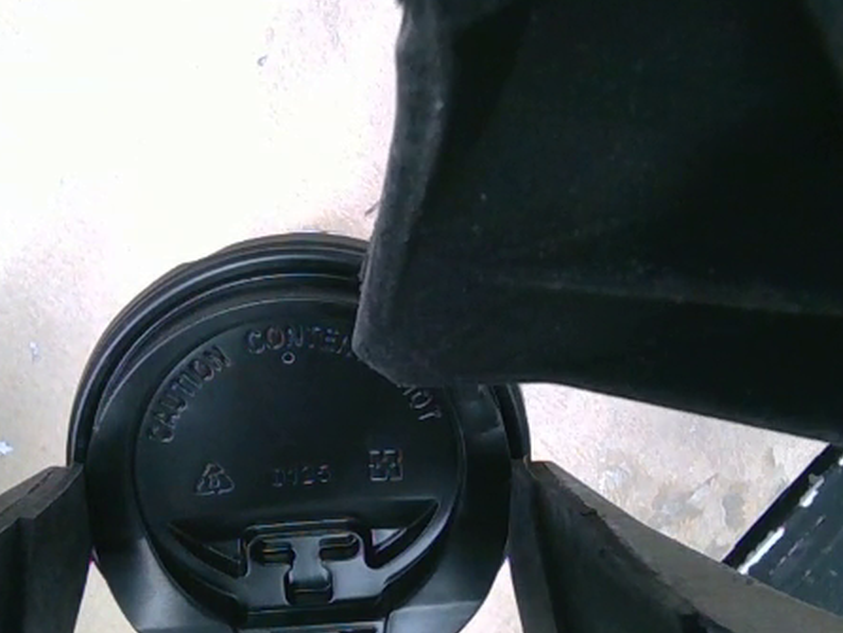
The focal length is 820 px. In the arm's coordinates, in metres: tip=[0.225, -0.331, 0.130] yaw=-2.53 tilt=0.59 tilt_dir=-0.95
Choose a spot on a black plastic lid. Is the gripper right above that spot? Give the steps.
Black plastic lid: pixel (297, 480)
Spot straight below the gripper: (304, 479)
Error right in the picture ≈ -0.001 m
Error up in the picture ≈ 0.001 m
Picture right, in the arm's axes = (cos(yaw), sin(yaw)) = (cos(-2.53), sin(-2.53)) = (-0.819, -0.574)
Picture up, in the arm's axes = (-sin(yaw), cos(yaw)) = (0.574, -0.819)
Move = error right · picture right + error up · picture up = -0.001 · (-0.819, -0.574) + 0.001 · (0.574, -0.819) = (0.001, 0.000) m
Goal = tip + move = (0.225, -0.331) + (0.001, 0.000) = (0.226, -0.331) m
Distance to move = √(0.001² + 0.000²) = 0.001 m
Lined up (within 0.02 m)? 0.001 < 0.02, so yes
